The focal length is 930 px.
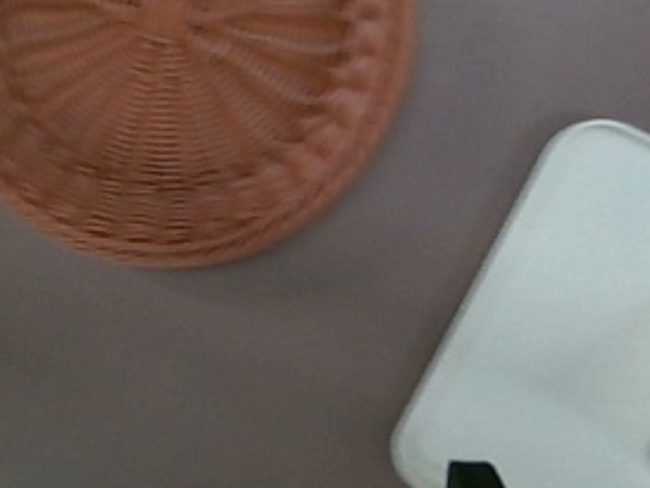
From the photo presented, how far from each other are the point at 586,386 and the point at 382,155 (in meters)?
0.195

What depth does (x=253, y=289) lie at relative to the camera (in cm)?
60.3

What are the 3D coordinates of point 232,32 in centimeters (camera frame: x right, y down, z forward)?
(-5.7, -12.8, 54.9)

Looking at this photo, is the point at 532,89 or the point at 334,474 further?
the point at 334,474

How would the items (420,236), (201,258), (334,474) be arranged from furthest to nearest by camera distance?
(334,474), (420,236), (201,258)

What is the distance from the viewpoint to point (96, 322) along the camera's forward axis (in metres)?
0.615

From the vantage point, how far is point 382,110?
513 mm

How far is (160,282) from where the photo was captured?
606mm

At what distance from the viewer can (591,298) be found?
59.0 centimetres

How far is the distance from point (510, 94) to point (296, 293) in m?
0.183

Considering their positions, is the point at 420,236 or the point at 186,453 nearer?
the point at 420,236

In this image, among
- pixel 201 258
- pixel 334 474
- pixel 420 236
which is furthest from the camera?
pixel 334 474

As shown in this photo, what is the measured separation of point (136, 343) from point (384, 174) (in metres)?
0.200

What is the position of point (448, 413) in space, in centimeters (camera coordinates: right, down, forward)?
(7.8, 10.8, 61.3)

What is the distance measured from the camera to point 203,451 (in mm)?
633

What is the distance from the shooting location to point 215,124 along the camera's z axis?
56.3 centimetres

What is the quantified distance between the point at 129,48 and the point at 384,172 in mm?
176

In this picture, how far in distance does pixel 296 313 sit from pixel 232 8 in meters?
0.199

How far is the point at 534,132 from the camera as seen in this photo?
568 millimetres

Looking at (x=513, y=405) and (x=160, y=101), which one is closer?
(x=160, y=101)

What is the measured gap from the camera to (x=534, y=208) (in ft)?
1.896

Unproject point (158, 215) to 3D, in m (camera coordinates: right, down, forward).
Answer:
(-0.103, -0.018, 0.564)

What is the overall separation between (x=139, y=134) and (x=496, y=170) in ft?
0.728
